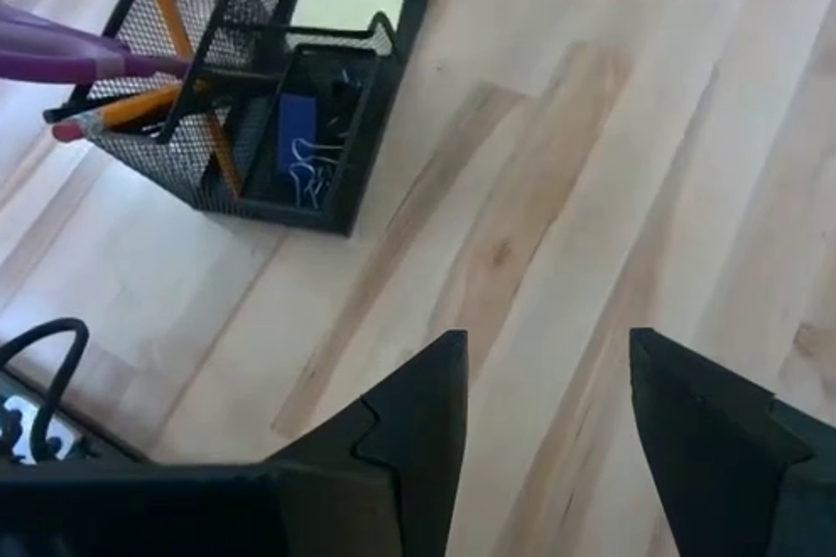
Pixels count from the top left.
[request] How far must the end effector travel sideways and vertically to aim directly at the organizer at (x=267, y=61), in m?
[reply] left: 0.147 meters, then up: 0.055 meters
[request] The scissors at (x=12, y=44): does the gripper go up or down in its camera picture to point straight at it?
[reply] up
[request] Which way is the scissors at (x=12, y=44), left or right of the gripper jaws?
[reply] left
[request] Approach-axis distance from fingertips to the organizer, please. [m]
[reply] 0.240 meters
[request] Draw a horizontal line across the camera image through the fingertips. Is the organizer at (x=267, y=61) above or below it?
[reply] above
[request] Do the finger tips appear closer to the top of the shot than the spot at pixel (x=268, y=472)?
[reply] yes
